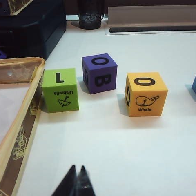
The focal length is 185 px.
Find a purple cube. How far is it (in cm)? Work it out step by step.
Position in the image: (100, 73)
Opposite edges: (98, 54), (102, 92)
Apparent span = sqrt((102 - 98)^2 + (92 - 54)^2) = 38 px
True span ≈ 7.1 cm
Depth = focal length * true span / apparent span = 185 * 7.1 / 38 = 34.6 cm
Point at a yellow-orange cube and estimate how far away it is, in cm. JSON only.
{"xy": [145, 94], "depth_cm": 26.1}
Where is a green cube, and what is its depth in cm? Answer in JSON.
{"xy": [60, 90], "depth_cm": 27.4}
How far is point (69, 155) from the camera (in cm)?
23.7
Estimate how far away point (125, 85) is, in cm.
35.9
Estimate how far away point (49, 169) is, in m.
0.223
